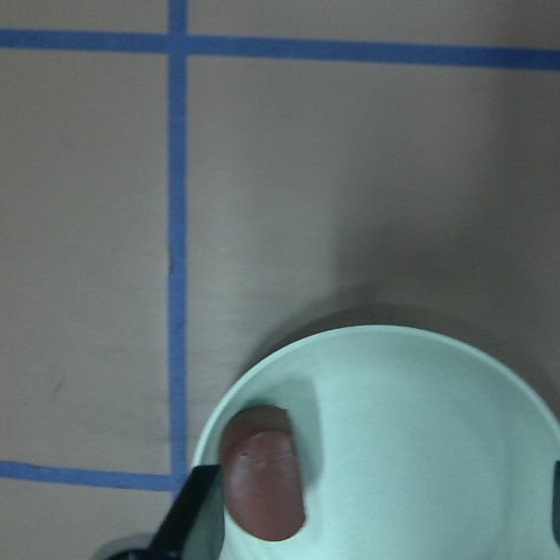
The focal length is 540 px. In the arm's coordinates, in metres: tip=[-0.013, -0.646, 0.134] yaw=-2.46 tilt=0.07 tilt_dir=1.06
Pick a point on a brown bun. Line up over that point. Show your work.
Brown bun: at (264, 483)
Spot straight below the gripper: (382, 360)
Offset right in the picture ~ -0.057 m
Offset up in the picture ~ -0.051 m
Picture right, in the arm's axes = (cos(yaw), sin(yaw)) = (cos(-2.46), sin(-2.46)) = (-0.777, -0.630)
Picture up, in the arm's axes = (-sin(yaw), cos(yaw)) = (0.630, -0.777)
Move = offset right * picture right + offset up * picture up = -0.057 * (-0.777, -0.630) + (-0.051) * (0.630, -0.777) = (0.012, 0.076) m
New position = tip + move = (-0.013, -0.646) + (0.012, 0.076) = (-0.001, -0.570) m
Length of the move = sqrt(0.012**2 + 0.076**2) = 0.077 m
Lined up to begin with (within 0.02 m)? 0.077 >= 0.02, so no
